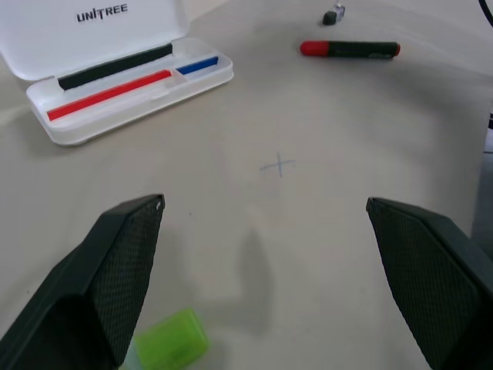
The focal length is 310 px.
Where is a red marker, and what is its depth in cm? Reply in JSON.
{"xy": [334, 49], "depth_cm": 38.3}
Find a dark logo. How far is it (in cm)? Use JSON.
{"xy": [96, 13], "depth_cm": 29.8}
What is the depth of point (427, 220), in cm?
7.4
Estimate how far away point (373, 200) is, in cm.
10.1
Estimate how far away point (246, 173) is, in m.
0.261
